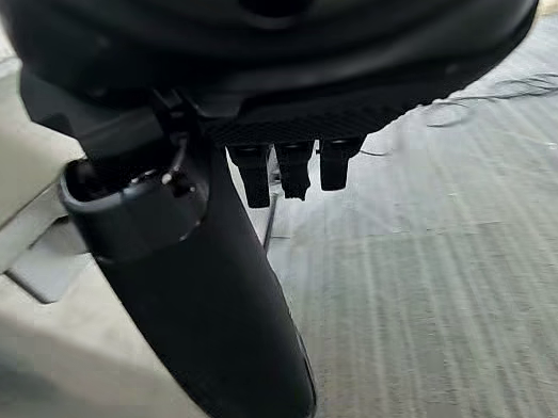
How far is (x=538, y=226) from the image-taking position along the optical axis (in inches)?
28.58

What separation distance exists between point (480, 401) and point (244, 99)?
0.609 m

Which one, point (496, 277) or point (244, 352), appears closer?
point (244, 352)

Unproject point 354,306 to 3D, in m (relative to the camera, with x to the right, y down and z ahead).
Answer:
(0.159, 0.208, 0.684)

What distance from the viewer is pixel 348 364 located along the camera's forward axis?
58.6 cm

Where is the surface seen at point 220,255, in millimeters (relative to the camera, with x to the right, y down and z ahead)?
(-13, 10, 68)

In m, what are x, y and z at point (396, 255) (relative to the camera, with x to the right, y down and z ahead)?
(0.270, 0.109, 0.764)

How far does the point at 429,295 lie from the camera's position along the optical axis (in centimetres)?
66.0

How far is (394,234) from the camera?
82.4 centimetres

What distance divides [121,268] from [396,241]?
80.9 cm

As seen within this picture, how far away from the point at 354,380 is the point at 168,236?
0.603m

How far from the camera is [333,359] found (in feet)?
1.980

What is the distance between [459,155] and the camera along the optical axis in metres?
1.000

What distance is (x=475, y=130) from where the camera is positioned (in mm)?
1067

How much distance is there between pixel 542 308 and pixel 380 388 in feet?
1.053

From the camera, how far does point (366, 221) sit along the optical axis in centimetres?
89.0

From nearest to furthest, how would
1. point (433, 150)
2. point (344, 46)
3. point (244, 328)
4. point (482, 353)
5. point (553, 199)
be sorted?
point (344, 46) < point (244, 328) < point (482, 353) < point (553, 199) < point (433, 150)

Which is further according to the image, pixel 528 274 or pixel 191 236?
pixel 528 274

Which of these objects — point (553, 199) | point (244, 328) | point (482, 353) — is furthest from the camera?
point (553, 199)

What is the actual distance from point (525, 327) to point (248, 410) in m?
0.667

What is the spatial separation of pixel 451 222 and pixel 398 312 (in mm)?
291

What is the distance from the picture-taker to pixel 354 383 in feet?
1.824

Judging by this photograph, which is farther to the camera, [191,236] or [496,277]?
[496,277]
